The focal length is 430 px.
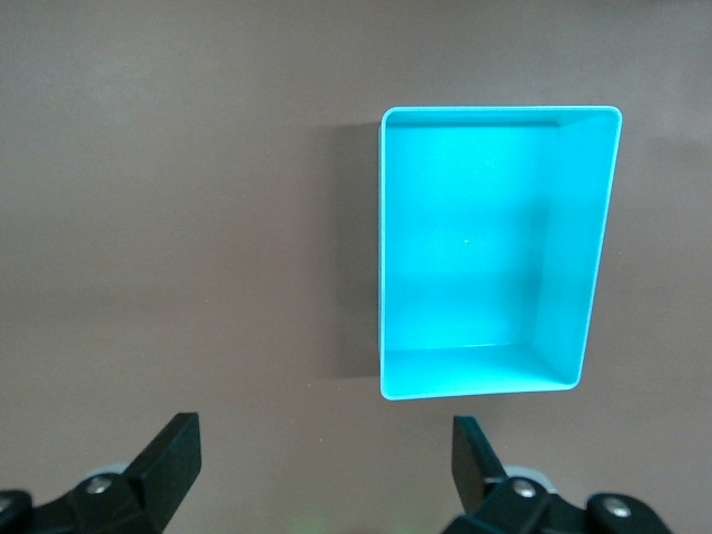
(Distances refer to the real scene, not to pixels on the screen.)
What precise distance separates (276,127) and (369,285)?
0.741 feet

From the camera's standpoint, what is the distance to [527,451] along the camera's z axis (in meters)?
0.66

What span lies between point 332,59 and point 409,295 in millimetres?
303

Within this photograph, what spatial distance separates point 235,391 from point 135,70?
41.4 cm

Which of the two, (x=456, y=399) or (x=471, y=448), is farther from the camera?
(x=456, y=399)

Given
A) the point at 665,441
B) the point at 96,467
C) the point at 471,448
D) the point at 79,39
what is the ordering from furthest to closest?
the point at 665,441 > the point at 96,467 > the point at 79,39 > the point at 471,448

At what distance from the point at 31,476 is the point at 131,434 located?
159mm

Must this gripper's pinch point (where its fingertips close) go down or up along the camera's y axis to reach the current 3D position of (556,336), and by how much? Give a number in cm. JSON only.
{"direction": "down", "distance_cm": 2.7}

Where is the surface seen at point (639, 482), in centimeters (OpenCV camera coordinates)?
(45.8, 34.8, 69.6)

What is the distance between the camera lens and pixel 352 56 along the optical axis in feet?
1.59

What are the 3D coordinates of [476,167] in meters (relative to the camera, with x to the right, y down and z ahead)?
(0.146, -0.125, 0.531)

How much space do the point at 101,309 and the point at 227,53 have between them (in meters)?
0.35

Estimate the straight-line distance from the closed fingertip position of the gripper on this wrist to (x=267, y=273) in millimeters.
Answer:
403

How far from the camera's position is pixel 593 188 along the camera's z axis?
0.47 m

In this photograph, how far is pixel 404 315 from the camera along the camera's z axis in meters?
0.58

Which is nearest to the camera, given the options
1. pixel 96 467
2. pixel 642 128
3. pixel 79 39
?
pixel 79 39

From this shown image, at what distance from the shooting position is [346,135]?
508mm

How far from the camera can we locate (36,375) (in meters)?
0.56

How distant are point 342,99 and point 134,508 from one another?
18.54 inches

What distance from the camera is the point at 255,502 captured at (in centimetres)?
65.1

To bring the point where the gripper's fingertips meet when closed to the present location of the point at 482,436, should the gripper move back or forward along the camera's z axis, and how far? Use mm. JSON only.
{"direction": "back", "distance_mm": 33}

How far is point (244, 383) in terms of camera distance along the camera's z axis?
591 millimetres

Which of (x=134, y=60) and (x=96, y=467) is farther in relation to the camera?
(x=96, y=467)

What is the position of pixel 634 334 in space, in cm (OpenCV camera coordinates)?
(39.8, 9.4, 61.6)

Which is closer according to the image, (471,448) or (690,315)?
(471,448)

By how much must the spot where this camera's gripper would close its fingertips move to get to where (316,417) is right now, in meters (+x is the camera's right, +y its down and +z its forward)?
(-0.049, 0.154, 0.452)

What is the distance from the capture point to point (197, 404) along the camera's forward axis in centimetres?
59.5
